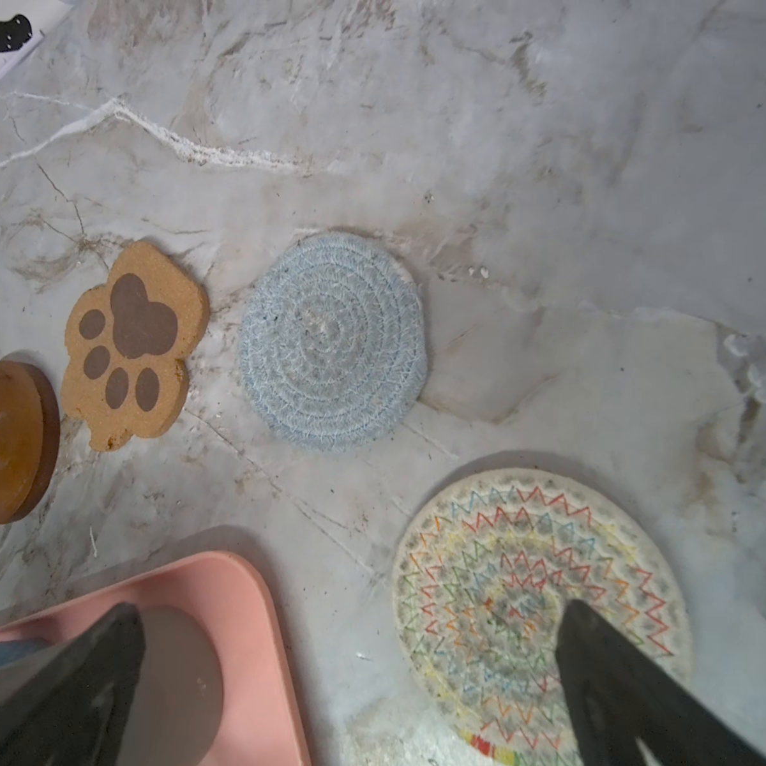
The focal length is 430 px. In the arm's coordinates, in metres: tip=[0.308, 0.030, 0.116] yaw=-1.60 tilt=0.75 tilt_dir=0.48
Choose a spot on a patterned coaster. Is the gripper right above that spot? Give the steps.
Patterned coaster: at (509, 563)
Going straight down, the gripper lands at: (447, 549)
Offset right in the picture ~ 0.024 m
Offset up in the picture ~ -0.004 m
Picture right, in the arm's axes = (cos(yaw), sin(yaw)) = (cos(-1.60), sin(-1.60)) = (-0.029, -1.000)
Picture up, in the arm's axes = (-sin(yaw), cos(yaw)) = (1.000, -0.029)
Move = offset right * picture right + offset up * picture up = 0.024 * (-0.029, -1.000) + (-0.004) * (1.000, -0.029) = (-0.005, -0.024) m
Target = tip + move = (0.308, 0.030) + (-0.005, -0.024) = (0.303, 0.006) m
Length of the move = sqrt((-0.005)**2 + (-0.024)**2) = 0.025 m
Lined up (within 0.02 m)? 0.025 >= 0.02, so no
